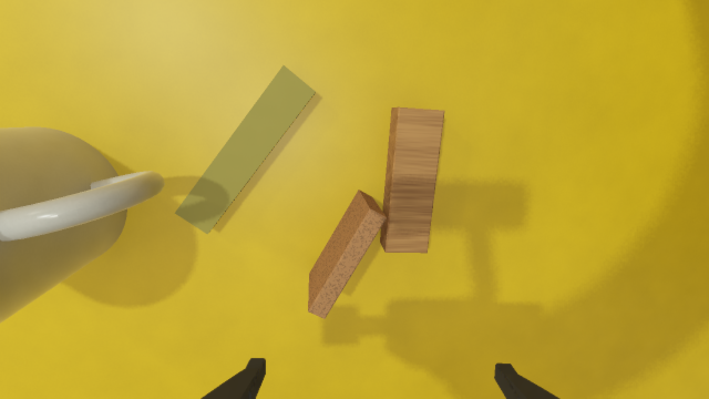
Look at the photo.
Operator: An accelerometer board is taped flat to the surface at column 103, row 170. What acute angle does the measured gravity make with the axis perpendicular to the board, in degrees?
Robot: 89°.
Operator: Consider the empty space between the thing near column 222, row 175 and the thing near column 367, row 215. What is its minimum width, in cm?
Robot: 5.1 centimeters.
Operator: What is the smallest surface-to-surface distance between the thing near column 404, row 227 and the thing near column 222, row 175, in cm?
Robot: 4.1 centimeters.
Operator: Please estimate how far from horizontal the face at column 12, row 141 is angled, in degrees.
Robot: 90°.
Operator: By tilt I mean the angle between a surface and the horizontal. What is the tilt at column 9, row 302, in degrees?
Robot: 89°.
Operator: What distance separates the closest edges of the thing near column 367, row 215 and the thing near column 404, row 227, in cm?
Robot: 0.7 centimeters.
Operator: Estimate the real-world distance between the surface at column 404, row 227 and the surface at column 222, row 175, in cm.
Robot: 9.9 centimeters.
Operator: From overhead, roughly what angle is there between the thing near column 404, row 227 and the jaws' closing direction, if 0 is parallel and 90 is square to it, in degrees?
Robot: 87°.
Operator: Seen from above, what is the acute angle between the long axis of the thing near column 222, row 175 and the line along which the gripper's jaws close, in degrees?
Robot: 52°.
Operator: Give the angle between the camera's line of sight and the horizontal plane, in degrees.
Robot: 74°.
